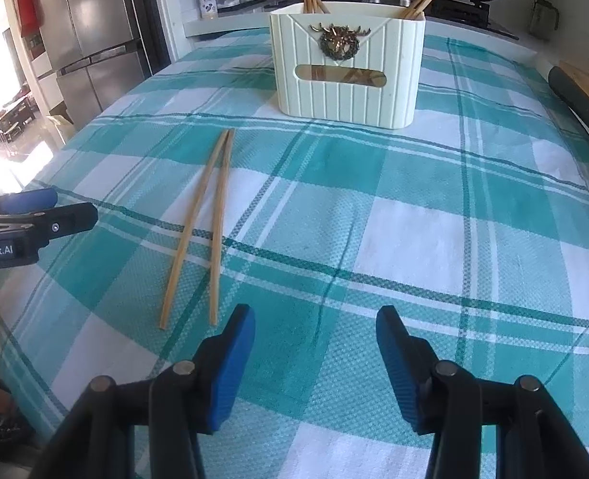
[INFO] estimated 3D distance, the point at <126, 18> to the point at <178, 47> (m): 0.263
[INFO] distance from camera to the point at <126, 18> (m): 0.674
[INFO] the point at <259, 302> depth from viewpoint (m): 0.184
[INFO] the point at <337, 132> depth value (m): 0.291
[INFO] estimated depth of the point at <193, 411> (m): 0.063
